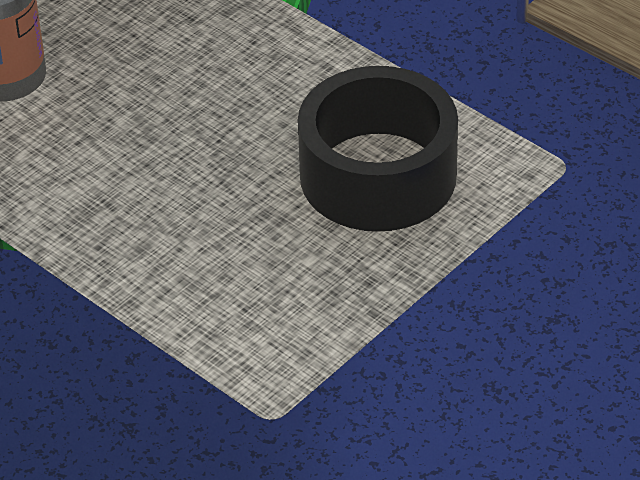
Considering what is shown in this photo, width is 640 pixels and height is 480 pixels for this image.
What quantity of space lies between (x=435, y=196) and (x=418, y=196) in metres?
0.016

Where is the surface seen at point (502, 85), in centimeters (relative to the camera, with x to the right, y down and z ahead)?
(22.7, -19.2, 291.8)

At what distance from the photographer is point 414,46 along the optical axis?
2.973 metres

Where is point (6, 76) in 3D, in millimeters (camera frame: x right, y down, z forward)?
(-201, -105, 1506)

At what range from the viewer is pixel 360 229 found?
1433 mm

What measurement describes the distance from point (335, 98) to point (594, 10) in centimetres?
158.3

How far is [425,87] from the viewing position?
1450mm

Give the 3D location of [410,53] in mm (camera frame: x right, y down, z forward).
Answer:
(114, -235, 2964)

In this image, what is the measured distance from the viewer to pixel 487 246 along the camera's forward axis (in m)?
2.726

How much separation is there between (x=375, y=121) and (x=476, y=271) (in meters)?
1.228

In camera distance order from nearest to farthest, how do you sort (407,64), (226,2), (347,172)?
1. (347,172)
2. (226,2)
3. (407,64)

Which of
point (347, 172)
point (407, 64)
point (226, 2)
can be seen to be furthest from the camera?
point (407, 64)

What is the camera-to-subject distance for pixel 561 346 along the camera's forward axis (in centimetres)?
261.6

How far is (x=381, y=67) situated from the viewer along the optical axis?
4.803 ft

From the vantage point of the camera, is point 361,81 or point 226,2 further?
point 226,2

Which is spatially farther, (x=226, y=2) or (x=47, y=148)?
(x=226, y=2)

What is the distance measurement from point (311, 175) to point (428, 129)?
0.285 ft

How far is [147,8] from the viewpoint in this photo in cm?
158.3

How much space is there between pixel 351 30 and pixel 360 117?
1529 millimetres

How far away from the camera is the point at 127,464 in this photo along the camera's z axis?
2.513 metres

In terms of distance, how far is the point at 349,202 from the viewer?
141.9 cm

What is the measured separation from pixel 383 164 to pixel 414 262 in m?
0.062
